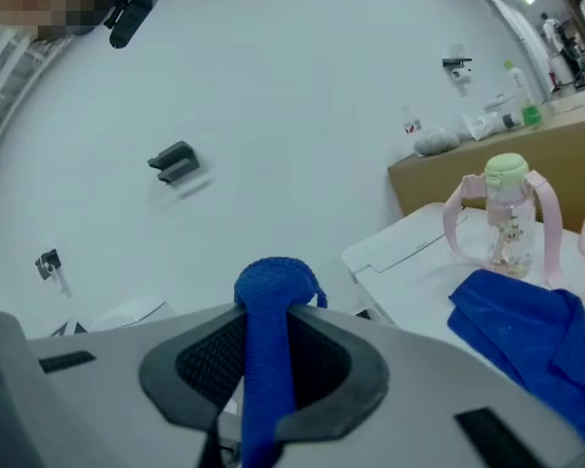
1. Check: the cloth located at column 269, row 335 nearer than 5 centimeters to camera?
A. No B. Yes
A
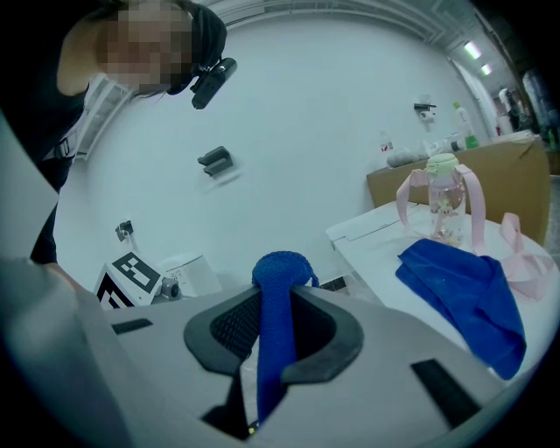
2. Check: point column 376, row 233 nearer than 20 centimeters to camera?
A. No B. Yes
A
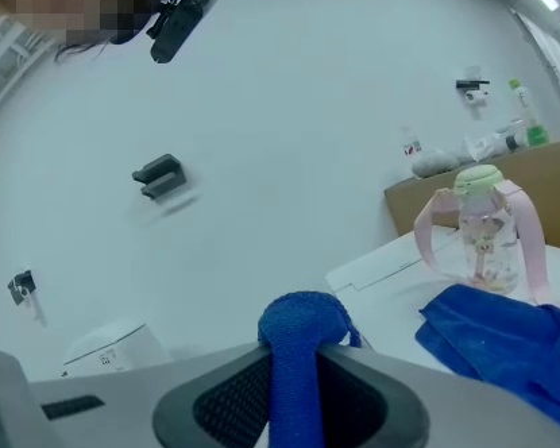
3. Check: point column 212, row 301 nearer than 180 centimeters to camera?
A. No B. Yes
B
